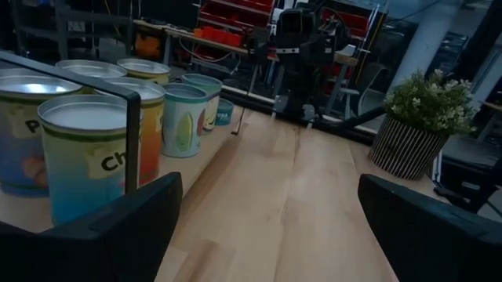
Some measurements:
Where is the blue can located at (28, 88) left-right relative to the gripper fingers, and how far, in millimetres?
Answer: left: 182
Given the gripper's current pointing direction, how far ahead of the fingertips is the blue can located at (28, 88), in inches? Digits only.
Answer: 3.8
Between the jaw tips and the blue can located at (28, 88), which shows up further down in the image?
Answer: the jaw tips
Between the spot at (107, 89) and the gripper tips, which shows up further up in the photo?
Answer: the spot at (107, 89)
